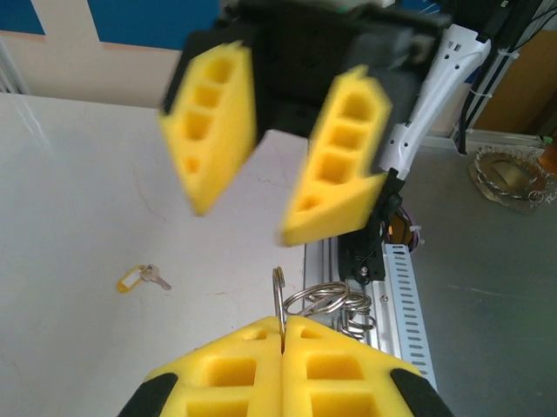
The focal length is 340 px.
1. Which is farther away in this picture, the spot at pixel <101, 385> or the spot at pixel <516, 266>?
the spot at pixel <516, 266>
2. Which one is closer to the lens, the spot at pixel <442, 334> or the spot at pixel <86, 387>, in this image?
the spot at pixel <86, 387>
3. Please compute the straight-line distance between the spot at pixel <30, 95> and the spot at pixel <442, 334>. No need to be exact.
38 in
